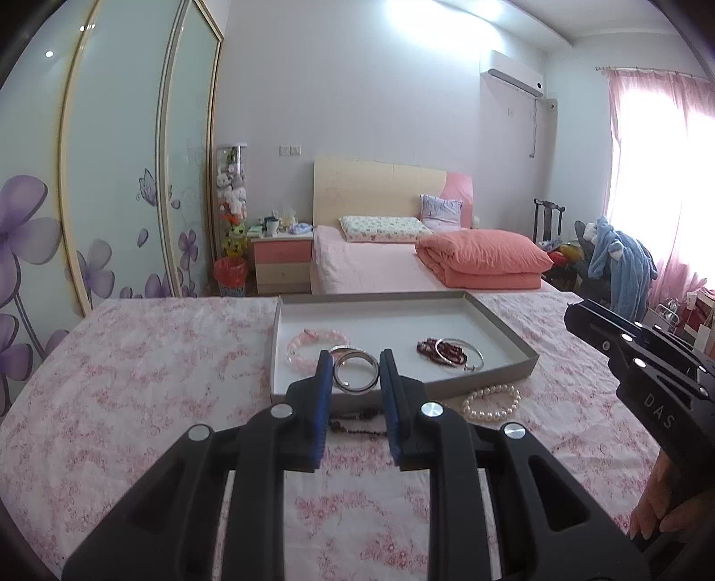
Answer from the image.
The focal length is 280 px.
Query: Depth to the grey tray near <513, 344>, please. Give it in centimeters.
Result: around 34.2 centimeters
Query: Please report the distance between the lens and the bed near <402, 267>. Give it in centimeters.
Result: around 151.6 centimeters
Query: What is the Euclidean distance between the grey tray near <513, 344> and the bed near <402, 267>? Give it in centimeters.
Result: around 119.2 centimeters
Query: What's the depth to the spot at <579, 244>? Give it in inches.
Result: around 67.9 inches
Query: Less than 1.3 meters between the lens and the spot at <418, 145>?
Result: no
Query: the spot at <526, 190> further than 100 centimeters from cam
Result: yes
